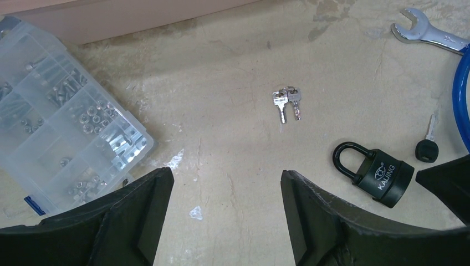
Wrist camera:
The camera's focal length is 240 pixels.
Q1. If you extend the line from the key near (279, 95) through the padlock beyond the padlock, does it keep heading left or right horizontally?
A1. Right

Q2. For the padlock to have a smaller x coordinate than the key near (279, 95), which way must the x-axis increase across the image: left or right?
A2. Left

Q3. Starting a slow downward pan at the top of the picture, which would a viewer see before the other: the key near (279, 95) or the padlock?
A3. The key

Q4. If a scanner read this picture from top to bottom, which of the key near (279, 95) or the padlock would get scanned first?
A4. The key

